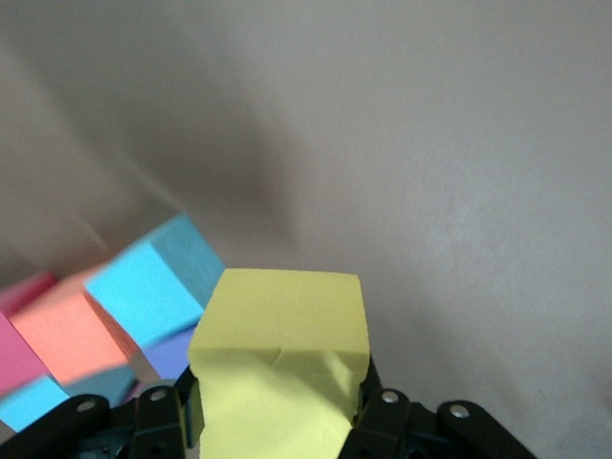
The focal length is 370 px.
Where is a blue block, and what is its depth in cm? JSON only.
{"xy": [157, 286], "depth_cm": 23.6}
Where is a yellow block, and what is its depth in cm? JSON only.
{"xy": [283, 348], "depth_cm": 12.1}
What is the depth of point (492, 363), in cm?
32.0
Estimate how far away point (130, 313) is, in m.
0.245
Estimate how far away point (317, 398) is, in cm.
12.6
